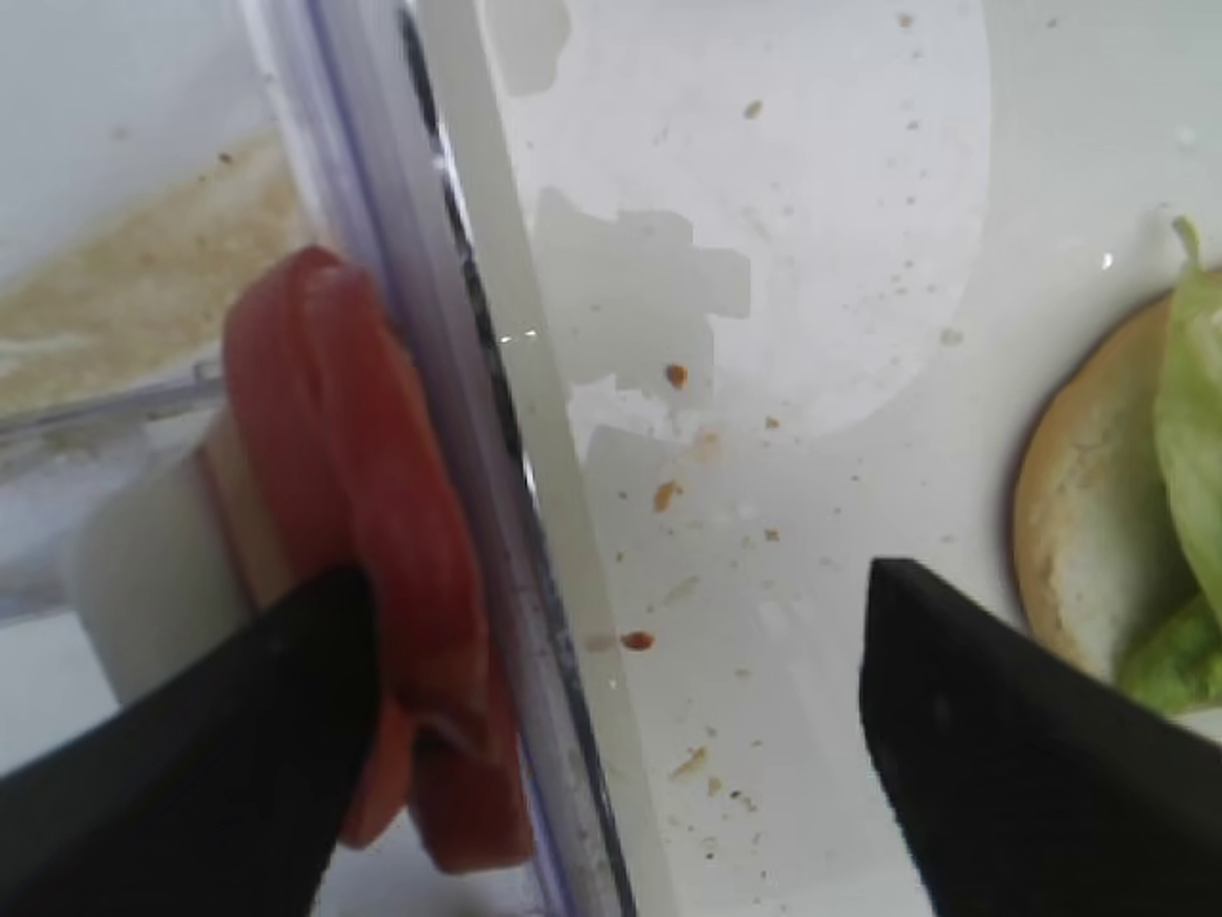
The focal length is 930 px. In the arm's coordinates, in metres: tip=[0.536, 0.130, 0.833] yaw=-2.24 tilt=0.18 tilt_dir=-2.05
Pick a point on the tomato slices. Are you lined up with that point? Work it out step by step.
Tomato slices: at (424, 554)
Where the gripper would land: (567, 477)
Gap right in the picture ≈ -0.023 m
Gap up in the picture ≈ 0.018 m (measured in the arm's xy plane; from this camera angle, the point appears below the landing spot)
Picture right, in the arm's axes = (cos(yaw), sin(yaw)) = (cos(-2.24), sin(-2.24)) = (-0.620, -0.784)
Picture up, in the arm's axes = (-sin(yaw), cos(yaw)) = (0.784, -0.620)
Move = gap right × picture right + gap up × picture up = -0.023 × (-0.620, -0.784) + 0.018 × (0.784, -0.620) = (0.028, 0.007) m
Goal = tip + move = (0.536, 0.130) + (0.028, 0.007) = (0.564, 0.137) m
Distance to move = √(0.028² + 0.007²) = 0.029 m
Lined up (within 0.02 m)? 0.029 ≥ 0.02, so no
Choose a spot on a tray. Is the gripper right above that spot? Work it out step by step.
Tray: at (802, 287)
Where the gripper would land: (567, 477)
Gap right in the picture ≈ 0.042 m
Gap up in the picture ≈ 0.033 m
Picture right, in the arm's axes = (cos(yaw), sin(yaw)) = (cos(-2.24), sin(-2.24)) = (-0.620, -0.784)
Picture up, in the arm's axes = (-sin(yaw), cos(yaw)) = (0.784, -0.620)
Move = gap right × picture right + gap up × picture up = 0.042 × (-0.620, -0.784) + 0.033 × (0.784, -0.620) = (0.000, -0.053) m
Goal = tip + move = (0.536, 0.130) + (0.000, -0.053) = (0.536, 0.077) m
Distance to move = √(0.000² + (-0.053)²) = 0.053 m
Lined up (within 0.02 m)? 0.053 ≥ 0.02, so no
